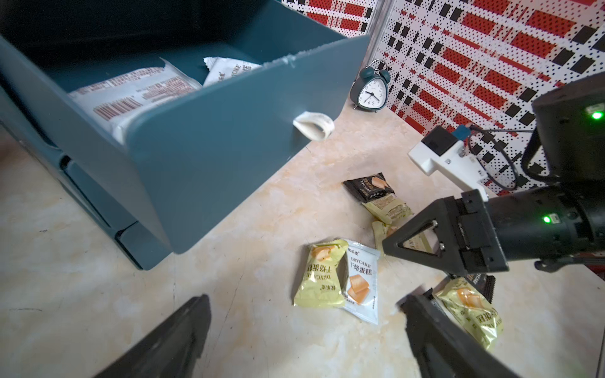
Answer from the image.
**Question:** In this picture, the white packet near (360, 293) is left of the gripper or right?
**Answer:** It's right for the white packet near (360, 293).

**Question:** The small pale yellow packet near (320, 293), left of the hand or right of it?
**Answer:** Right, judging by the image.

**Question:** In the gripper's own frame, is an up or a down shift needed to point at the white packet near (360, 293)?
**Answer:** For pointing at the white packet near (360, 293), the required vertical shift in the gripper frame is down.

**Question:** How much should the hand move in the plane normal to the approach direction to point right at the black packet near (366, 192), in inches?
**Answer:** Aligning the claw with the black packet near (366, 192) in the gripper frame takes 4.0 inches right and 3.1 inches down.

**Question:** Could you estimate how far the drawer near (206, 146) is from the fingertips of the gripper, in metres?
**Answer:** Looks like 0.076 metres.

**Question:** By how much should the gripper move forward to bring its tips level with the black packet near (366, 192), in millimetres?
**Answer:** About 249 millimetres, forward only.

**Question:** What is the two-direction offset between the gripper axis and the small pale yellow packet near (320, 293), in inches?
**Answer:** The alignment correction needed for the small pale yellow packet near (320, 293) in the gripper's own frame is 0.6 inches right and 4.8 inches down.

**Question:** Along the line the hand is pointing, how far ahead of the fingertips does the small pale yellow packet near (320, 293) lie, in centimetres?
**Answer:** The small pale yellow packet near (320, 293) is 10.1 centimetres ahead.

